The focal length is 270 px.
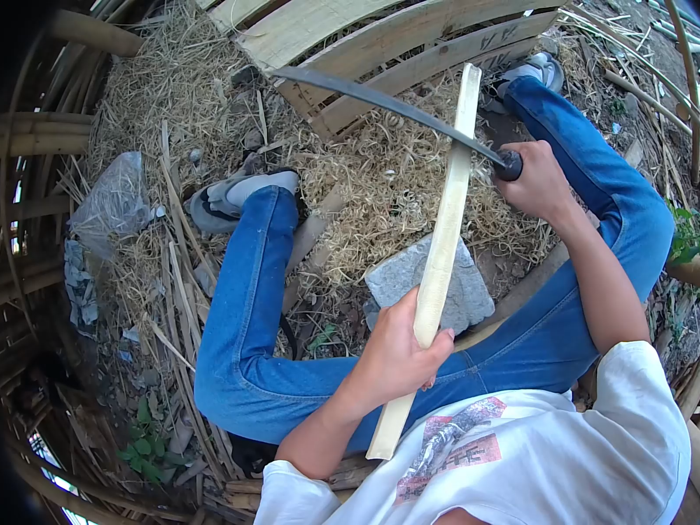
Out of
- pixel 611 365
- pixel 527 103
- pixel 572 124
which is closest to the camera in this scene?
pixel 611 365

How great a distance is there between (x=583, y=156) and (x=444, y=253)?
35.1cm

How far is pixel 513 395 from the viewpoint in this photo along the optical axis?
28.6 cm

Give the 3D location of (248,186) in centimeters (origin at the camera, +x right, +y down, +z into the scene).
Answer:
(-21.2, -15.6, 51.6)

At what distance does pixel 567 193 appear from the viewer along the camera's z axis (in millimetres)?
233

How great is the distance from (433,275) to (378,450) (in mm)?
210

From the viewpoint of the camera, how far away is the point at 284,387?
0.335 metres

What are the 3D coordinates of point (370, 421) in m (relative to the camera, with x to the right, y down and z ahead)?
(0.021, 0.194, 0.287)

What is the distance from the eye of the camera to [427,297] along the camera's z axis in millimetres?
257

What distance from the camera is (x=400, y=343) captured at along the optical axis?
0.232m

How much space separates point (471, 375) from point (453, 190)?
0.271m

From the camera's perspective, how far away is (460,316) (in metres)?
0.473

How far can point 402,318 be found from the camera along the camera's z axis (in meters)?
0.243

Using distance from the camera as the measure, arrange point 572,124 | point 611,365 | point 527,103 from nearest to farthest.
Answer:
point 611,365
point 572,124
point 527,103

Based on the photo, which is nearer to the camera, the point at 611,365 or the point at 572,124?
the point at 611,365

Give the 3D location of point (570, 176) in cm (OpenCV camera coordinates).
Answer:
(39.7, -16.4, 34.8)

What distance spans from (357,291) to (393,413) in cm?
34.8

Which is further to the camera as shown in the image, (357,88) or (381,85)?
(381,85)

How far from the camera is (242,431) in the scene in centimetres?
31.3

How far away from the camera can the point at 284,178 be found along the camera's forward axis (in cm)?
52.6

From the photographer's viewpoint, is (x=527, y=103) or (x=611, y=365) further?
(x=527, y=103)

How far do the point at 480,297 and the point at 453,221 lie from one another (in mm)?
270

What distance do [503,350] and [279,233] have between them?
424 millimetres
